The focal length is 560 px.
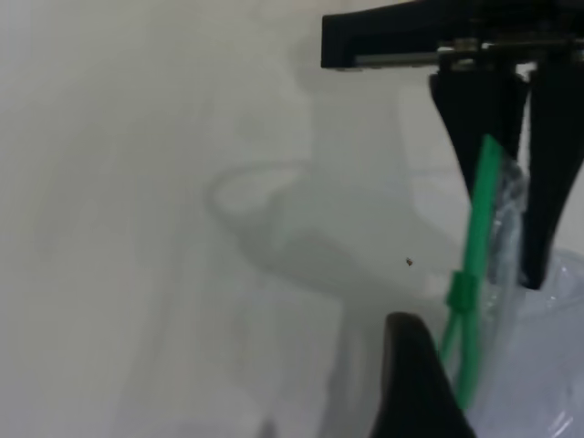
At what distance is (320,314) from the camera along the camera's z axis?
0.334m

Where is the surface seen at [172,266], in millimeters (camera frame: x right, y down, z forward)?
(-76, 25, 336)

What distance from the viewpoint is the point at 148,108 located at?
0.381 m

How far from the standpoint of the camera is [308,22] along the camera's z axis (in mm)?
424

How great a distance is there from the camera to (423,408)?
88 millimetres

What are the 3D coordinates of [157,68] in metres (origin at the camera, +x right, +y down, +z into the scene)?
(-0.099, -0.110, 0.396)

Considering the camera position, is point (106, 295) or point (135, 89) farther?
point (135, 89)

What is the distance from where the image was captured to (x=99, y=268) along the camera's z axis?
0.332m

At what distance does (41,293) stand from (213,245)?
10.0cm

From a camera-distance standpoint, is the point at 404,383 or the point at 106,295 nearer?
the point at 404,383

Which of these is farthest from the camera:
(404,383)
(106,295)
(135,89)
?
(135,89)

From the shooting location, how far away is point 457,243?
0.362 m

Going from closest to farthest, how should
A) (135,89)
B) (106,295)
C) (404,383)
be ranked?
(404,383)
(106,295)
(135,89)

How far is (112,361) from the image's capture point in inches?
12.26

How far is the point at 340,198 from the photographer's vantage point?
1.204ft

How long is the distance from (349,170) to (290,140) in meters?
0.045

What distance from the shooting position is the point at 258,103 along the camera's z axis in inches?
15.40

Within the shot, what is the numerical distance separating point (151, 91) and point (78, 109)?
0.161ft

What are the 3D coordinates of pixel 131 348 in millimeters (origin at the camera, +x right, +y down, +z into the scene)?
(-93, 69, 315)

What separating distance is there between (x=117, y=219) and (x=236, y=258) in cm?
7.7

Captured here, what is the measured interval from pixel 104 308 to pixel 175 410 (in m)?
0.071

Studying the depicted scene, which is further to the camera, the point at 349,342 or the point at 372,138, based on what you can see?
the point at 372,138

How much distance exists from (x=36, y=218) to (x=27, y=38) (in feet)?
0.465
